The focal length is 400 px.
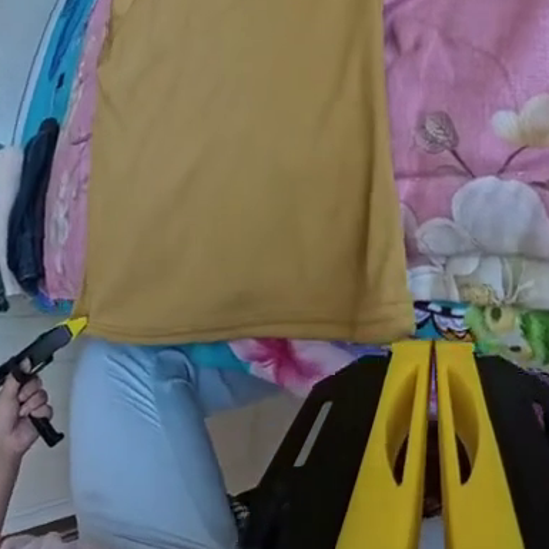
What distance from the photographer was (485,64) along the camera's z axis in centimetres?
15.2

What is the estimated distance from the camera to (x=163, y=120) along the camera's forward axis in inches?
15.02

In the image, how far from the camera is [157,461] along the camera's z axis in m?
0.42

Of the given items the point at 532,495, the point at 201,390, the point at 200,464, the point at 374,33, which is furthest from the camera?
the point at 201,390

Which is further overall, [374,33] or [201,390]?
[201,390]

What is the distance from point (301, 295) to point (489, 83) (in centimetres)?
15.9

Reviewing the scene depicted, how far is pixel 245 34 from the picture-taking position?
0.985 ft

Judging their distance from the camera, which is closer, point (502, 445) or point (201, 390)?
point (502, 445)

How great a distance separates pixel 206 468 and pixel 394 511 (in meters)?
0.43

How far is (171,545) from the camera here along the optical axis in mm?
340

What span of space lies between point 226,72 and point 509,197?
25.1 centimetres

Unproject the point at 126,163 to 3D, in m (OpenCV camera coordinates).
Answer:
(-0.164, -0.119, 0.435)

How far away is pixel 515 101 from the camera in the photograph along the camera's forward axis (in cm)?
14.2

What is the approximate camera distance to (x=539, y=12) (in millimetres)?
132

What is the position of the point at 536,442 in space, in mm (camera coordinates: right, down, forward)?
(52, 34, 64)

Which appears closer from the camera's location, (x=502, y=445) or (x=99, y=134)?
(x=502, y=445)

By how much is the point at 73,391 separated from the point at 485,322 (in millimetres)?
546

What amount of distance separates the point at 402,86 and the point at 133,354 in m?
0.47

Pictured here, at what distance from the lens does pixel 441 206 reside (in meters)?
0.17

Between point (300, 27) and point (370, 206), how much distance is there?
0.484ft

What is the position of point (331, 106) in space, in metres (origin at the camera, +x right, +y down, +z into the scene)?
(0.027, -0.098, 0.227)

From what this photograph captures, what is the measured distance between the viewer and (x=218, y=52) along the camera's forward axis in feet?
1.07

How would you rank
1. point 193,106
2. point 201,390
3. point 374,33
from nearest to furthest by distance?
point 374,33 → point 193,106 → point 201,390
